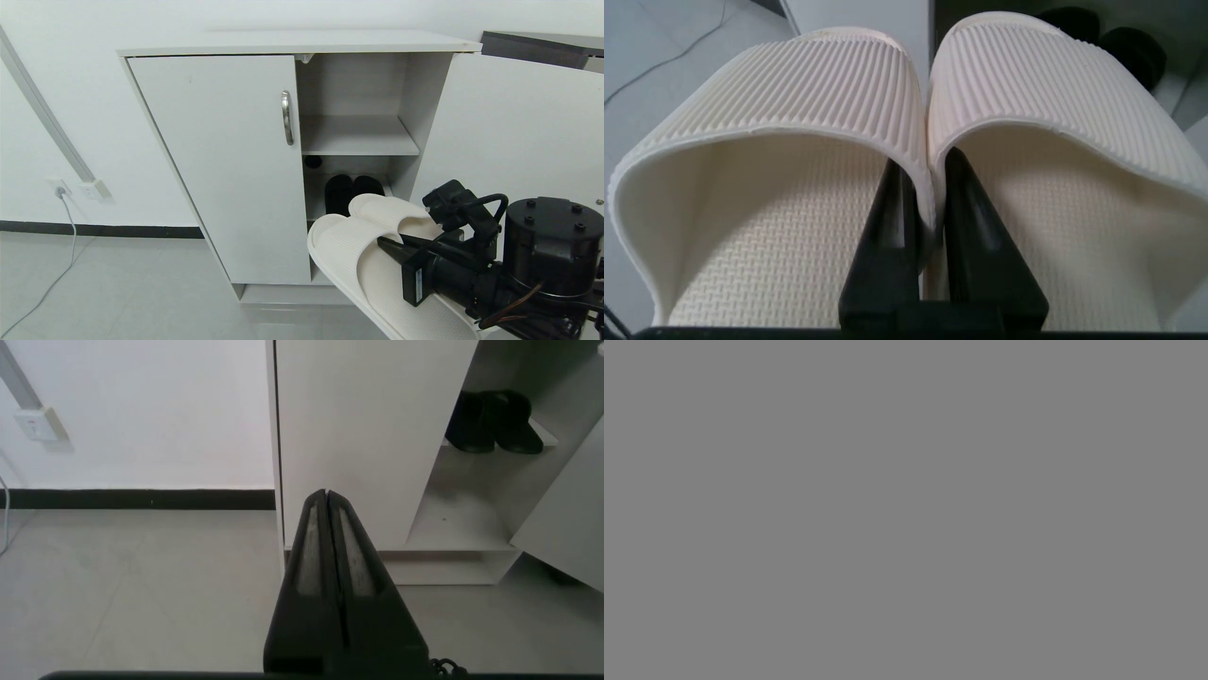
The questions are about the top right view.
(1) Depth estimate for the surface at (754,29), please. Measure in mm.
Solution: 1185 millimetres
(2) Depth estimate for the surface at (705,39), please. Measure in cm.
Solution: 119.8 centimetres
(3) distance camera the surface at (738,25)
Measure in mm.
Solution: 1204 millimetres
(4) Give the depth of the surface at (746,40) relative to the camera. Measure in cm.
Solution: 116.0 centimetres
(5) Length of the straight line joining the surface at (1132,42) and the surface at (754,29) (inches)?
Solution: 48.0 inches
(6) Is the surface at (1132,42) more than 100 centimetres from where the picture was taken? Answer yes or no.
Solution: no
